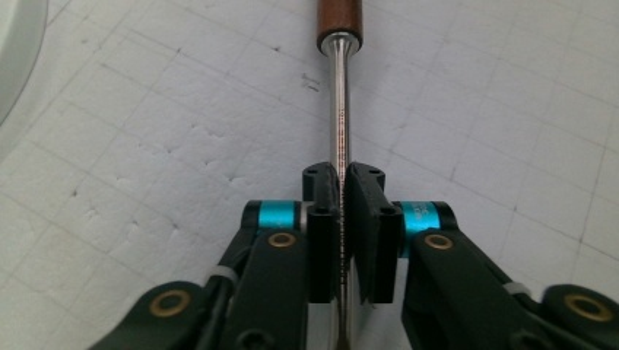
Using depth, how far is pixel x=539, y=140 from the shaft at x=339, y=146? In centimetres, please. 8.3 cm
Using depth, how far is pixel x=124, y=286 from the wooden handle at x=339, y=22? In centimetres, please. 11.0 cm
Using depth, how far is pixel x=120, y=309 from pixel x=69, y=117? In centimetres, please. 7.6 cm
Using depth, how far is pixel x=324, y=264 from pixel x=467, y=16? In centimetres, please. 12.6 cm
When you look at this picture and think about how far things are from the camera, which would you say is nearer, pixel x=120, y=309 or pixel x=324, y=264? Pixel x=324, y=264
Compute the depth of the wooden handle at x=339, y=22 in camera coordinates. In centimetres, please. 9.7 cm
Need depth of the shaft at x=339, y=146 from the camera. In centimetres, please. 9.4 cm
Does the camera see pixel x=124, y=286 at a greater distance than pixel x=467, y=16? No
